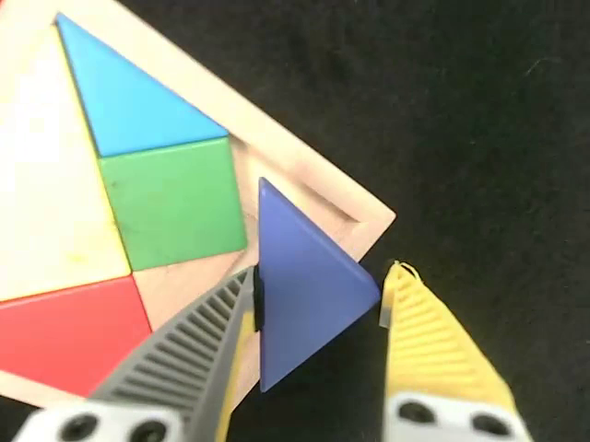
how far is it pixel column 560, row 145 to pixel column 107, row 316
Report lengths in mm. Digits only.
170
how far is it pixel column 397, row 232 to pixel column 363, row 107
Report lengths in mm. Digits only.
48
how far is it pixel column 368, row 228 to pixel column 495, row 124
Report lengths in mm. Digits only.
58
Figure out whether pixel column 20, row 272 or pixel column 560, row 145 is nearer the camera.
pixel column 20, row 272
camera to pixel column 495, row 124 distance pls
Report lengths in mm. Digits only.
147
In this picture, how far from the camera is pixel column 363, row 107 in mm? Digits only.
133
